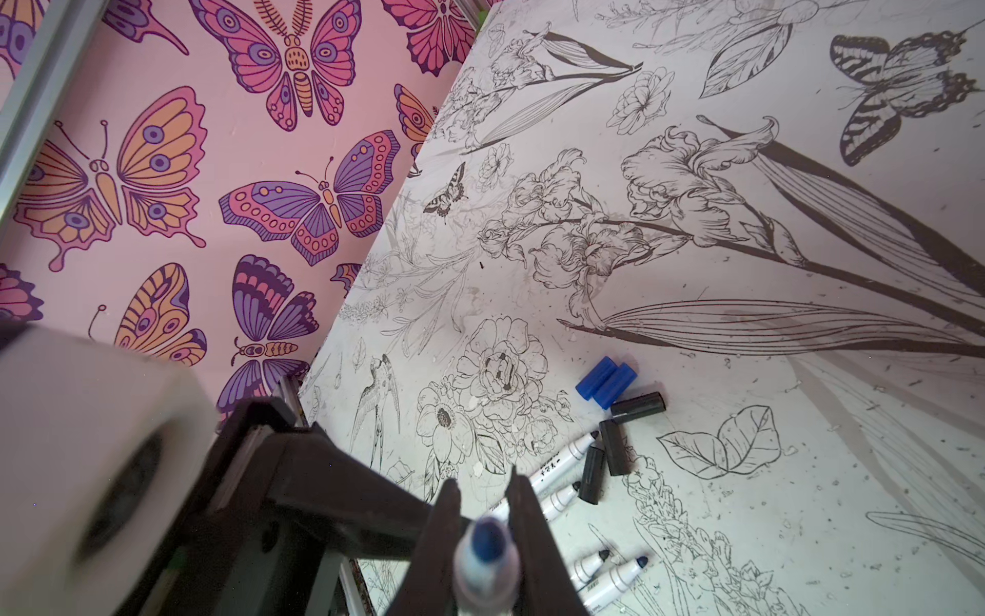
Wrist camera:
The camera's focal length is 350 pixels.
Checking alignment with the white pen at column 613, row 582: does the arm go left or right?
Options: right | left
Answer: right
I'd like to know the vertical offset, gripper frame, from my fingers' line to the white pen at column 613, row 582.
Options: down by 16.9 cm | up by 16.9 cm
Answer: down by 16.9 cm
Does the end effector have to travel left to line up with the blue pen cap at column 586, row 388?
Options: No | Yes
Answer: No
Robot, how far forward along the tool axis is the blue pen cap at column 586, row 388 from your fingertips?
Options: 3.5 cm | 30.2 cm | 7.2 cm | 14.7 cm
Answer: 14.7 cm
What is the depth value of the white-barrelled blue-tipped marker pen at column 487, row 557?
Options: 4.5 cm | 3.1 cm | 2.1 cm | 6.6 cm
Answer: 6.6 cm
